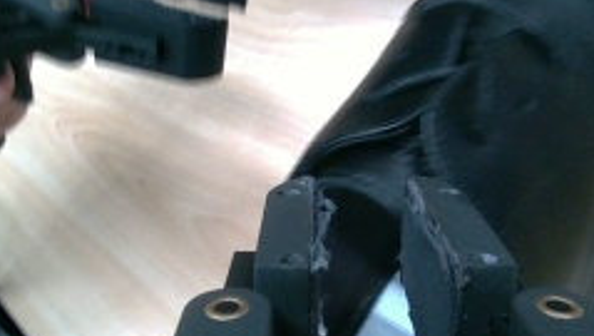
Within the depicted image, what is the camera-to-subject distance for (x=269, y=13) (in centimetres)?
32.4

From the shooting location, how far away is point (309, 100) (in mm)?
285

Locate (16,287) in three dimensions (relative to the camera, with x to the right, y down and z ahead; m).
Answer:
(-0.196, 0.084, 0.380)

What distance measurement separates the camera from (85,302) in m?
0.33

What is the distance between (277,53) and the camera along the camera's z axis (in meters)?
0.31

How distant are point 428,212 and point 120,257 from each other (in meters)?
0.28

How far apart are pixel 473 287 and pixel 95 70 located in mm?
388

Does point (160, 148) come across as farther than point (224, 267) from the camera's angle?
Yes

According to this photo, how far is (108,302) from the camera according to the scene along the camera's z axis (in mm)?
323

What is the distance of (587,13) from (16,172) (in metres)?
0.41

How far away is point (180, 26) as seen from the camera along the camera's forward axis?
16.4cm

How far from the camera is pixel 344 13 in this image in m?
0.29

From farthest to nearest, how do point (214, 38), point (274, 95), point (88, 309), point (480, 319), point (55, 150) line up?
point (55, 150) → point (88, 309) → point (274, 95) → point (214, 38) → point (480, 319)

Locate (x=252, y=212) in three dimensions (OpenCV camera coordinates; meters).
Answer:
(-0.023, 0.024, 0.282)

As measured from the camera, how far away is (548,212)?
0.13m

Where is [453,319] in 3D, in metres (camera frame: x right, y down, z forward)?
(0.022, 0.021, 0.073)

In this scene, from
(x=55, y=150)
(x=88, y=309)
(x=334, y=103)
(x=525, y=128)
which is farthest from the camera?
(x=55, y=150)

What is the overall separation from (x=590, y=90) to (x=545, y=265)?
49 millimetres

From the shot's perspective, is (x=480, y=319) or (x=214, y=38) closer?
(x=480, y=319)

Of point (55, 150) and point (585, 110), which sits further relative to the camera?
point (55, 150)

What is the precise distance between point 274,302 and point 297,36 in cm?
24.8

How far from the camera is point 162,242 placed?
31.3 cm

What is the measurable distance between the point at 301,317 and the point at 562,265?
0.10m
